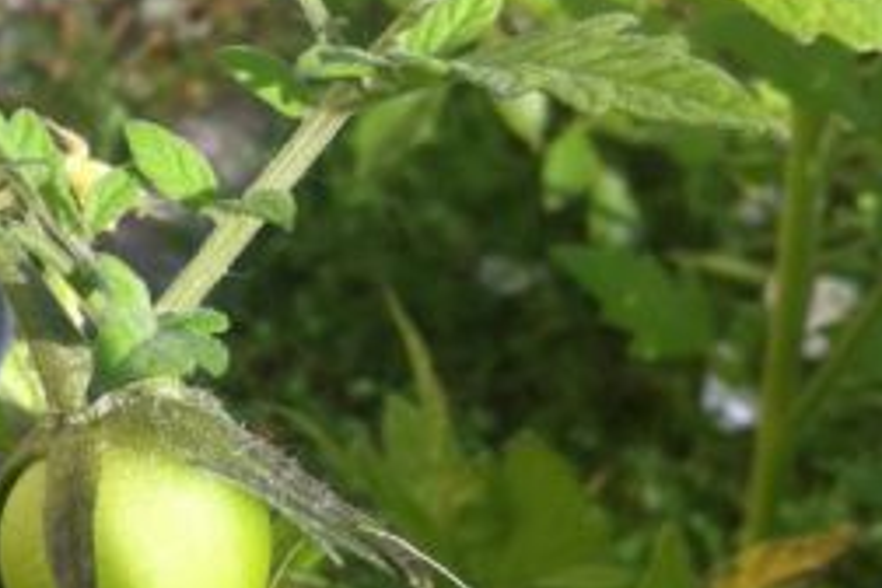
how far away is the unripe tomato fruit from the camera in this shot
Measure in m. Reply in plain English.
0.44 meters, roughly.
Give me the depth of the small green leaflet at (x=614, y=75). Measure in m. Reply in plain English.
About 0.46 meters.
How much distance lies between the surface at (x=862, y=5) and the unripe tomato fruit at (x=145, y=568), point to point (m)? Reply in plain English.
About 0.12 meters, straight-line.
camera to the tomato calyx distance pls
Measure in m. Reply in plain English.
The tomato calyx sits about 0.44 meters away.
